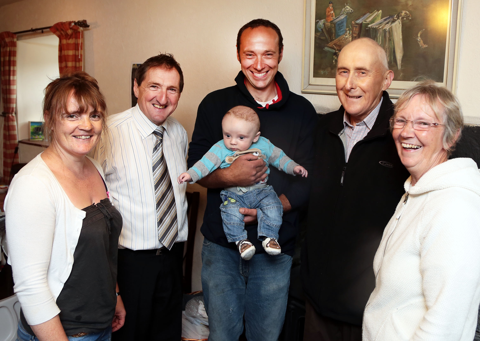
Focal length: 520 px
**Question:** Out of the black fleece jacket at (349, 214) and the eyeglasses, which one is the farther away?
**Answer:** The black fleece jacket

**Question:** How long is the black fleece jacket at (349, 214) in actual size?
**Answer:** 0.69 meters

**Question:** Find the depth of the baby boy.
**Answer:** 1.70 meters

